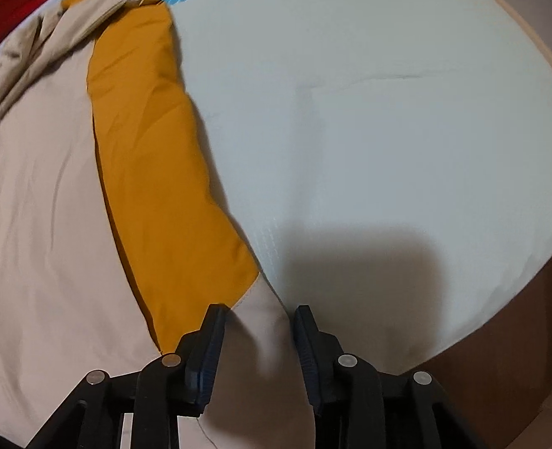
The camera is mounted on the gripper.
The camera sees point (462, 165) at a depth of 0.157 m.
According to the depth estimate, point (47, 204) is 0.150 m from the camera.
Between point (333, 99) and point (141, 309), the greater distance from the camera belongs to point (333, 99).
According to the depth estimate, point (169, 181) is 0.143 m from the camera.
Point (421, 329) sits 0.136 m from the camera.
